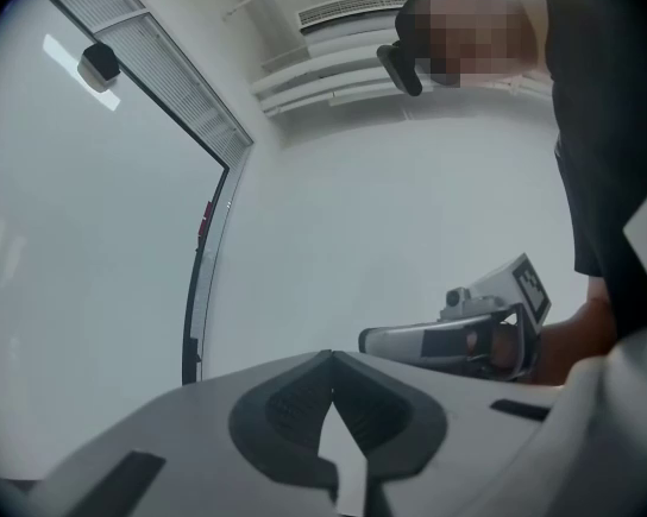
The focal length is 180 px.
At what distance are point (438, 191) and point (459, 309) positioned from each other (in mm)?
995

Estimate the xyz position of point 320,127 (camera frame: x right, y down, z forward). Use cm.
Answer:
(-3.5, -116.2, 140.2)

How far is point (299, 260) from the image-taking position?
999mm

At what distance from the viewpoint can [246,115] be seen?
1.04 meters

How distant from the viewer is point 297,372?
0.07m

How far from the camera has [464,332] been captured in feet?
0.30

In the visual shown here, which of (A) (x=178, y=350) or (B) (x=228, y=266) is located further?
(B) (x=228, y=266)

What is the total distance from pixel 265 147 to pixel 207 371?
149.8 centimetres

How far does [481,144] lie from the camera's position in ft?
2.93

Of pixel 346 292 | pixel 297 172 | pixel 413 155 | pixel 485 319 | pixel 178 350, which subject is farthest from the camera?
pixel 297 172

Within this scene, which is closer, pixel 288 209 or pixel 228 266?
pixel 228 266

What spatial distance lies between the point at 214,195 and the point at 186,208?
0.12 meters

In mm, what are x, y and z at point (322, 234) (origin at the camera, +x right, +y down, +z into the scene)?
(-4, -135, 1009)

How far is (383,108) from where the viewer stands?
1.28 meters

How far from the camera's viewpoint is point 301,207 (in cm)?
112.8

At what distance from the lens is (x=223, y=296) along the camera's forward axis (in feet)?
2.79

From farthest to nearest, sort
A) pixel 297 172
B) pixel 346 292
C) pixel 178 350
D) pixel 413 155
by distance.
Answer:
pixel 297 172 → pixel 413 155 → pixel 346 292 → pixel 178 350

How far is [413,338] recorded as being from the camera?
0.10 meters

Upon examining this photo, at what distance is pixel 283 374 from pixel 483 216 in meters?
1.15

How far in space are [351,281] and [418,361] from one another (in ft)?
2.55

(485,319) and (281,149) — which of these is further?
(281,149)

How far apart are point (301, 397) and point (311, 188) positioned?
3.997ft

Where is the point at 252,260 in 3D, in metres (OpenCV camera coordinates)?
(-0.443, 0.014, 1.090)
